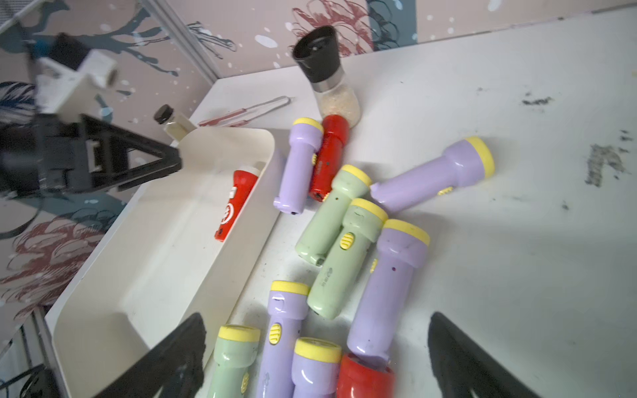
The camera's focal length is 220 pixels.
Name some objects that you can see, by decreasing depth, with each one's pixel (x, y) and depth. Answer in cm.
metal tongs: [241, 117], 52.5 cm
glass spice jar: [175, 124], 48.2 cm
white plastic bin: [165, 264], 39.9 cm
red flashlight: [244, 180], 34.6 cm
red flashlight: [329, 160], 30.8 cm
purple flashlight: [306, 138], 29.9 cm
pepper grinder: [317, 53], 27.3 cm
green flashlight: [350, 183], 26.8 cm
green flashlight: [363, 221], 23.7 cm
green flashlight: [235, 349], 23.1 cm
purple flashlight: [288, 307], 22.8 cm
purple flashlight: [468, 161], 22.4 cm
purple flashlight: [402, 246], 20.9 cm
purple flashlight: [316, 362], 19.3 cm

